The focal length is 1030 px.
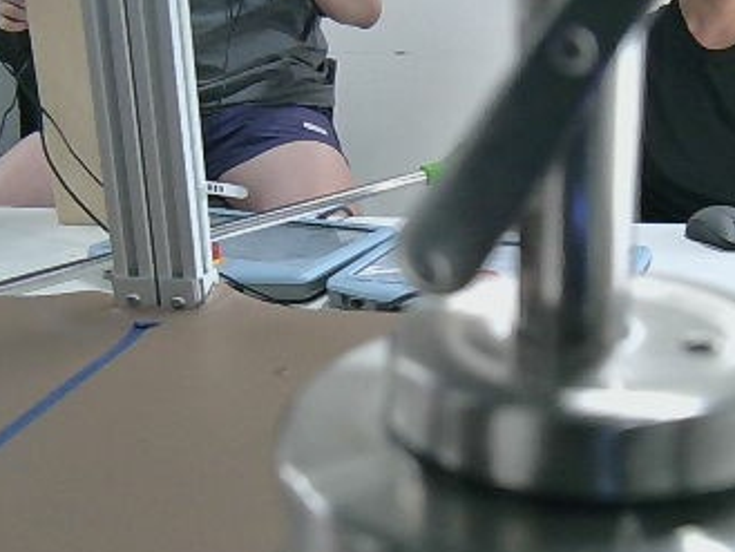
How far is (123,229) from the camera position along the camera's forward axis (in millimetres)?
723

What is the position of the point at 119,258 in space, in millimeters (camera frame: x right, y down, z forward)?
(-170, -12, 733)

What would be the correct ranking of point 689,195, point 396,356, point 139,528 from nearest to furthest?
point 396,356 < point 139,528 < point 689,195

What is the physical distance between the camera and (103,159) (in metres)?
0.712

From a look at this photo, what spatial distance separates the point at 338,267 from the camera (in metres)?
1.102

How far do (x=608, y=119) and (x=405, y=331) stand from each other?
1.98 inches

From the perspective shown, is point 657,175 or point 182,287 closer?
point 182,287

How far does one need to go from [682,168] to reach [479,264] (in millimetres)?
1535

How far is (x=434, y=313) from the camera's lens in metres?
0.185

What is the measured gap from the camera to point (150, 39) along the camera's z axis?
68.0 centimetres

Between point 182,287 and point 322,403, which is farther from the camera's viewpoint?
point 182,287

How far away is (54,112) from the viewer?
1416 mm

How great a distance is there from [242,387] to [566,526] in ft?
1.555

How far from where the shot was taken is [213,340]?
0.690 m

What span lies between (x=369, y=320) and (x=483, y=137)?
1.849 feet

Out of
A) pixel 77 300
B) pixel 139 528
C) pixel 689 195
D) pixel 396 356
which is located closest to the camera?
pixel 396 356

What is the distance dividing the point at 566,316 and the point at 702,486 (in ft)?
0.117

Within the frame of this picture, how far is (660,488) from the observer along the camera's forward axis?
14.8 cm

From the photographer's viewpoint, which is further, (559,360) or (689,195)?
(689,195)

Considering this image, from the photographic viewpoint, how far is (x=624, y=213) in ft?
0.549

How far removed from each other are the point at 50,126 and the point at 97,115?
2.500ft

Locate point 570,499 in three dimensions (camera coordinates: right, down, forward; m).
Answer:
(0.030, 0.033, 0.151)

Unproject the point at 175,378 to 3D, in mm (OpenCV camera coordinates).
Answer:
(-114, 62, 627)
